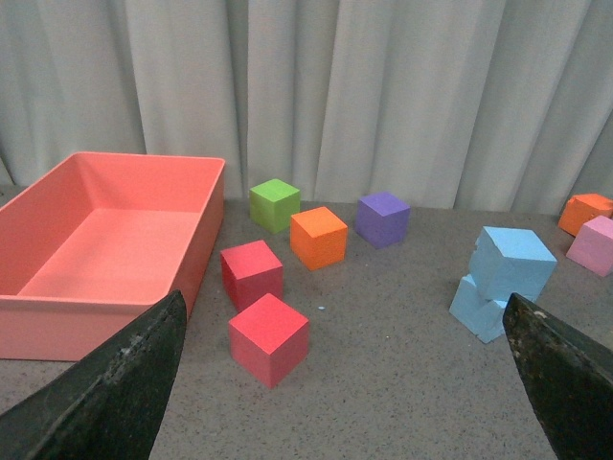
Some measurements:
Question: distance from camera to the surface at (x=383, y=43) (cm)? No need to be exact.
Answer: 57 cm

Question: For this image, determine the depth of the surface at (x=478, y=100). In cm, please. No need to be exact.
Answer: 62 cm

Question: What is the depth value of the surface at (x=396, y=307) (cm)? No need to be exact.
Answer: 50 cm

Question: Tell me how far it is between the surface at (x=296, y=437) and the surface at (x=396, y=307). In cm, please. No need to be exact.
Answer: 22 cm

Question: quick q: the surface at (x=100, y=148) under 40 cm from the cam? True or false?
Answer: False

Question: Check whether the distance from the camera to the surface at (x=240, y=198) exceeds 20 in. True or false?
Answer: True

